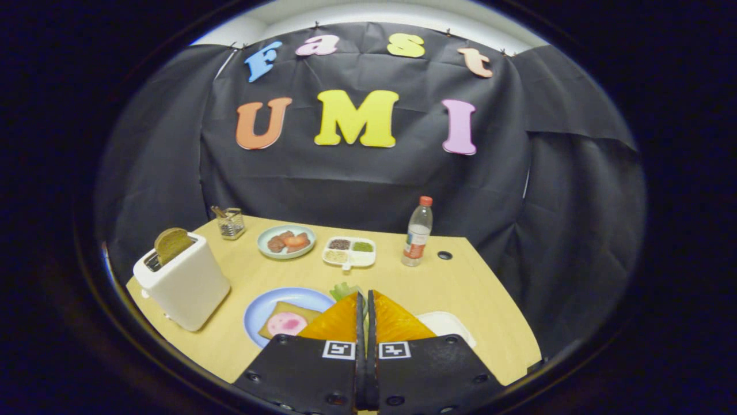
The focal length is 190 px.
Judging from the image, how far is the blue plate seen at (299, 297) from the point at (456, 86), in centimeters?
111.1 cm

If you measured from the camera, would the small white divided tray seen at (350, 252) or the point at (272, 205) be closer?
The small white divided tray seen at (350, 252)

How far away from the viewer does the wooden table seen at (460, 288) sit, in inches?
16.8 in

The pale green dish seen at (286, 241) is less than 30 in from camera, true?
Yes

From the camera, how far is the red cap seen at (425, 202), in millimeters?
474 mm

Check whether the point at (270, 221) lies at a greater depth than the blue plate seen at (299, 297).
Yes

